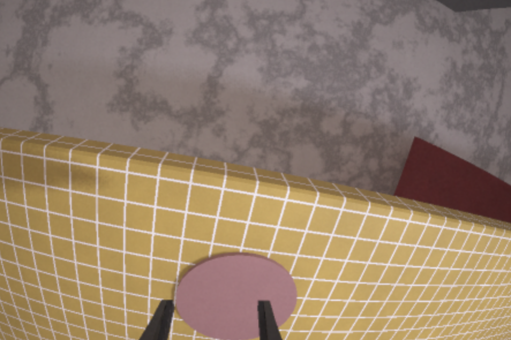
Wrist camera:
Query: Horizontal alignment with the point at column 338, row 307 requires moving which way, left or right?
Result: right
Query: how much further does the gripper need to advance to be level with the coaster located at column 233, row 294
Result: 0.082 meters
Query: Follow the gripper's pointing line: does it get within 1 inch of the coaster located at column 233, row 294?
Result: no
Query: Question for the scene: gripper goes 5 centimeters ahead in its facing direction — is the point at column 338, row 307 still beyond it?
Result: yes
